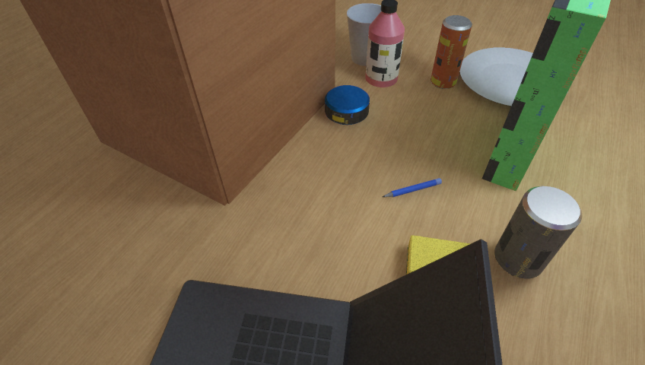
more distant: pixel (450, 294) or the bottle @ (385, 46) - The bottle @ (385, 46).
lens-to-can @ (537, 231) distance - 48 centimetres.
the box @ (544, 87) vs pixel (395, 59) nearer - The box @ (544, 87).
camera-to-pixel (284, 232) distance - 61 centimetres.
